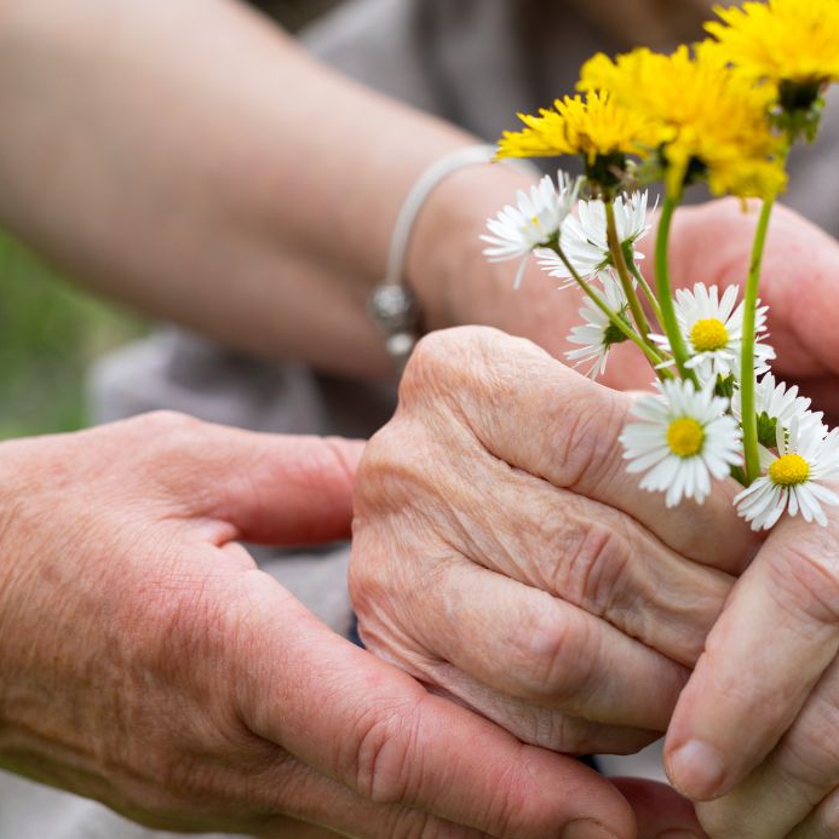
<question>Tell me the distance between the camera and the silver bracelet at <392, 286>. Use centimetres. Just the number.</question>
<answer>44.3</answer>
